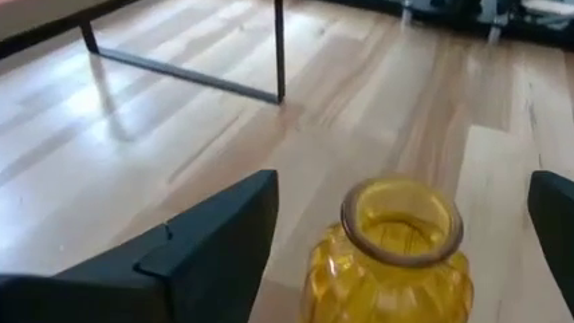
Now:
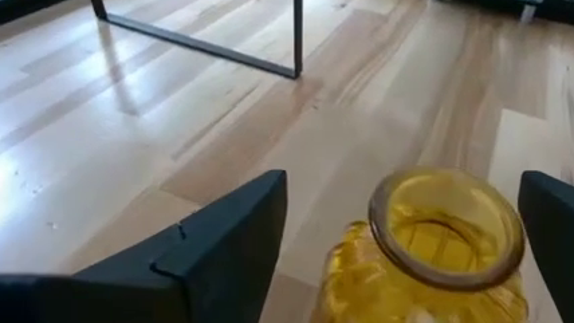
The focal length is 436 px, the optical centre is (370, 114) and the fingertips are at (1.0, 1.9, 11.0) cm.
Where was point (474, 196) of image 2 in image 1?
[425, 199]
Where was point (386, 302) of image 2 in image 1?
[357, 282]
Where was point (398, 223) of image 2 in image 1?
[366, 222]
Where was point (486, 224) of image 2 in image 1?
[434, 219]
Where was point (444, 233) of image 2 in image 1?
[404, 230]
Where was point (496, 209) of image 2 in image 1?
[442, 208]
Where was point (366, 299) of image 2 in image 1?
[342, 282]
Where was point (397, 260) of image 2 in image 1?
[364, 248]
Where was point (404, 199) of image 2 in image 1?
[370, 202]
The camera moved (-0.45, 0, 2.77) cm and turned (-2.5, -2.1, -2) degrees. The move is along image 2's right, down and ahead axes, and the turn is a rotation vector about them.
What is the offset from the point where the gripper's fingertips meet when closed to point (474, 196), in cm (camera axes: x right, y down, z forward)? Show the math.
Match in image 1: (425, 199)
Lens distortion: small
With the camera's turn undone = (425, 199) rotated by (2.5, 2.1, 2) degrees = (438, 182)
Parallax in x = 438 - 474 = -36 px
Pixels from centre = 438 - 370 = 68 px
Depth = (focal length * move right - pixels from centre * move ahead) / parallax = (436 * (-0.45) - 68 * 2.77) / (-36) = (-196.2 - 188.36) / (-36) = -384.56 / (-36) = 10.7 cm
Right of the camera = (x - centre x) * depth / focal length = (474 - 370) * 10.7 / 436 = 2.6 cm
Down from the camera = (y - centre y) * depth / focal length = (196 - 114) * 10.7 / 436 = 2.0 cm
Offset = (right, down, depth) - fingertips = (2.6, 2.0, 10.7) - (1.0, 1.9, 11.0) = (1.6, 0.1, -0.3) cm
If I closed now, would that point be between the fingertips? yes
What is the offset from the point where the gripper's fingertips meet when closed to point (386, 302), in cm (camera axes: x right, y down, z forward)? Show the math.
Match in image 1: (357, 282)
Lens distortion: small
With the camera's turn undone = (357, 282) rotated by (2.5, 2.1, 2) degrees = (368, 260)
Parallax in y = 260 - 302 = -42 px
Pixels from centre = 260 - 114 = 146 px
Depth = (focal length * move down - pixels from centre * move ahead) / parallax = (436 * 0 - 146 * 2.77) / (-42) = (0 - 404.42) / (-42) = -404.42 / (-42) = 9.6 cm
Right of the camera = (x - centre x) * depth / focal length = (386 - 370) * 9.6 / 436 = 0.4 cm
Down from the camera = (y - centre y) * depth / focal length = (302 - 114) * 9.6 / 436 = 4.1 cm
Offset = (right, down, depth) - fingertips = (0.4, 4.1, 9.6) - (1.0, 1.9, 11.0) = (-0.6, 2.2, -1.4) cm
If I closed now, would that point be between the fingertips? maybe
